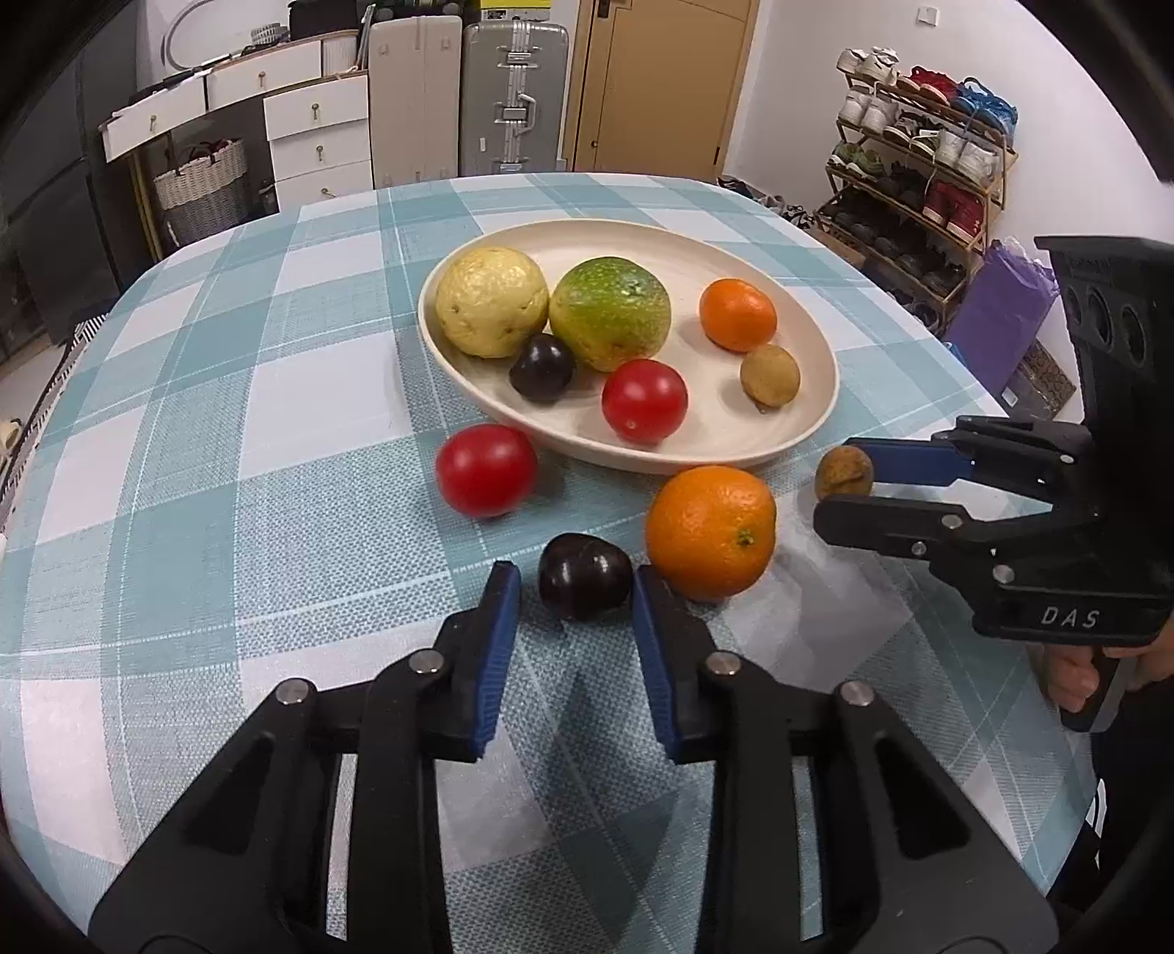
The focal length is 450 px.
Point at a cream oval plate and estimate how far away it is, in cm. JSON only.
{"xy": [723, 428], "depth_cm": 18.0}
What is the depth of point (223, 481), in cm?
14.0
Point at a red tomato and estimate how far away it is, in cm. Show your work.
Position in the image: (486, 465)
Opposite edges: (437, 480), (536, 460)
Size in the image = √((536 - 437)² + (480 - 460)²) = 101 px
Real size ≈ 3.0 cm
Distance from the camera = focal length · real size / size in the image = 450 · 3.0 / 101 = 13.4 cm
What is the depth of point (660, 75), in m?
1.52
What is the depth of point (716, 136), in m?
1.86
